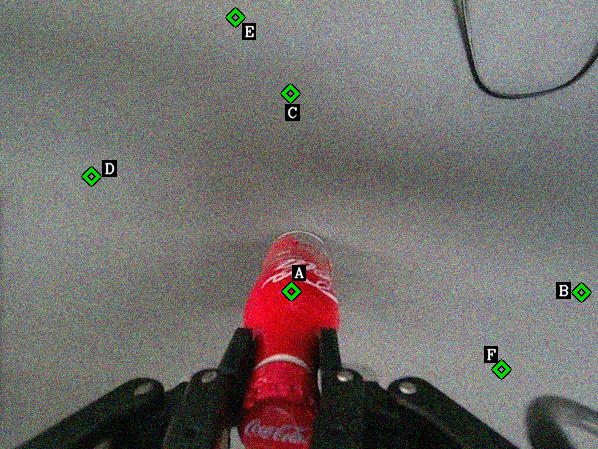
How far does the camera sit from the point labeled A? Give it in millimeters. Seen from the camera, the point labeled A lies at a depth of 169 millimeters.
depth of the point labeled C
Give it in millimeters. The depth of the point labeled C is 276 millimeters.
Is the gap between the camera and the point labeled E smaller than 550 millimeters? yep
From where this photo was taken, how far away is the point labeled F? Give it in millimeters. Along the camera's viewing axis, the point labeled F is 315 millimeters out.
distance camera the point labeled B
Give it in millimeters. The point labeled B is at a depth of 302 millimeters.
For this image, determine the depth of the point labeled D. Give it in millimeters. Measured from the camera, the point labeled D is 289 millimeters away.
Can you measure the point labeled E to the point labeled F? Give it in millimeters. Between the point labeled E and the point labeled F, the distance is 364 millimeters.
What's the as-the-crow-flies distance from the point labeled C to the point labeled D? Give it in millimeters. As the crow flies, the point labeled C to the point labeled D is 172 millimeters.
